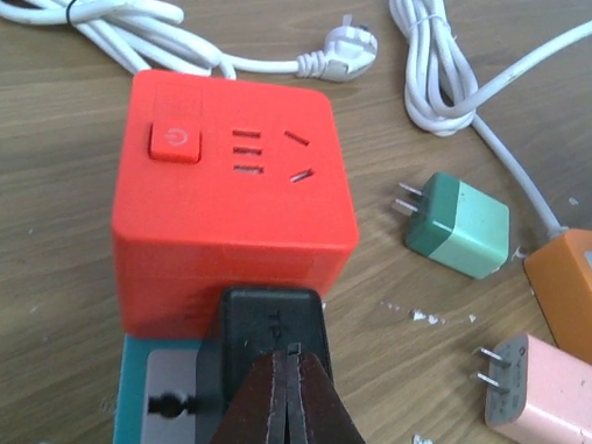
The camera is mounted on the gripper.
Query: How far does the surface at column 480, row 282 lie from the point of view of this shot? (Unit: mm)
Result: 243
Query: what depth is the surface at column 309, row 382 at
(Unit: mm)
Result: 78
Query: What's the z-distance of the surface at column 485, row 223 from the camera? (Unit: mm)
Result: 231
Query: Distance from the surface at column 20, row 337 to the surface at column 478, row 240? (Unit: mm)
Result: 200
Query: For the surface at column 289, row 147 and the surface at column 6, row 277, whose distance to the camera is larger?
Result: surface at column 6, row 277
